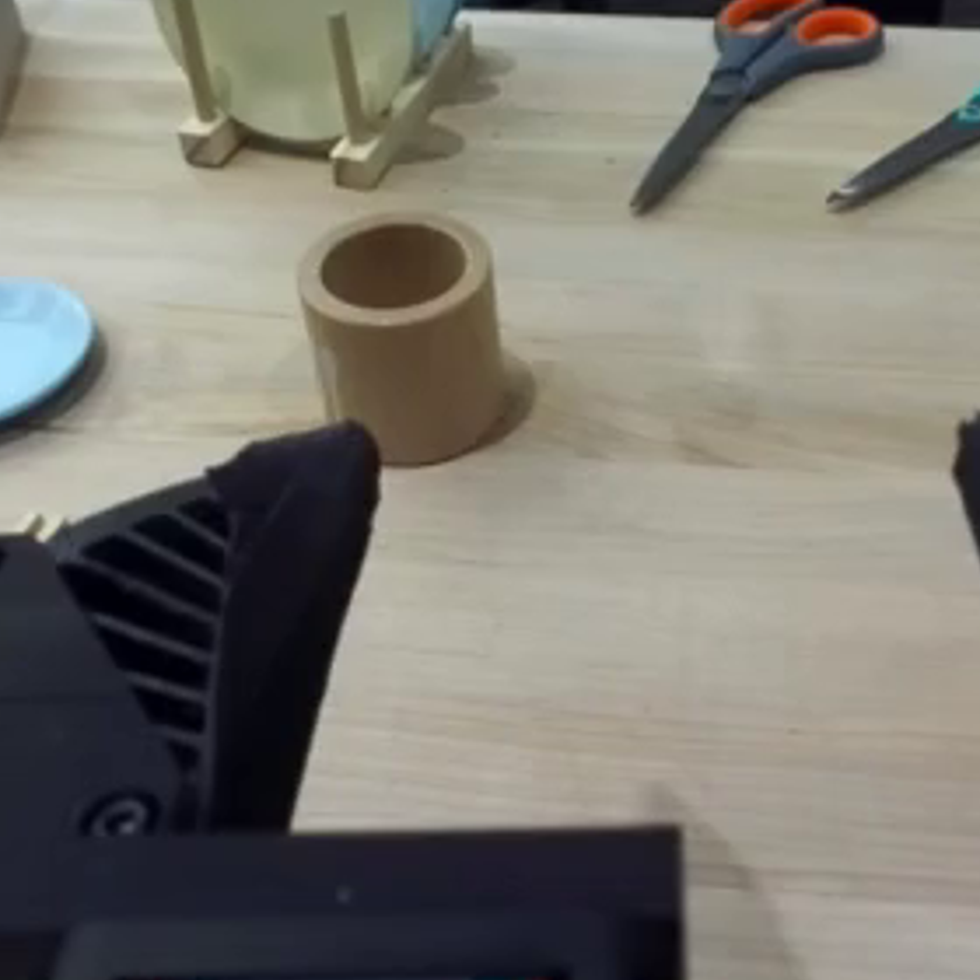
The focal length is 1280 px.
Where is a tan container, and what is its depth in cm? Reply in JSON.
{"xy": [400, 274], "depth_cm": 41.2}
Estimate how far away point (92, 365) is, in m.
0.439
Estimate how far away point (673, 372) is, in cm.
43.8
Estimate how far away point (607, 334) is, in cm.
45.3
